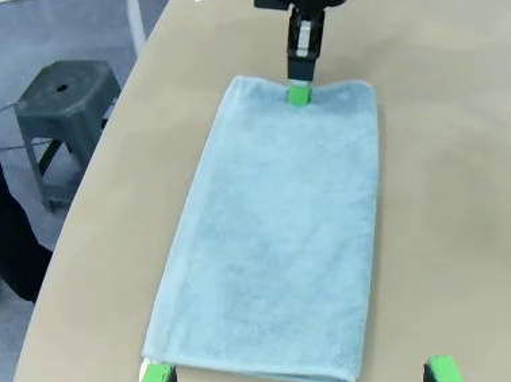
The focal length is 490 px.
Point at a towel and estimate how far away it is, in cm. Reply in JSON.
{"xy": [264, 293], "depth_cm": 40.4}
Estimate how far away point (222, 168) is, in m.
0.481
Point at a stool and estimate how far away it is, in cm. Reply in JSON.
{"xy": [62, 108], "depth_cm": 122.2}
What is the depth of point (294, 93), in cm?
50.7
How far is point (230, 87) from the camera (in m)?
0.535
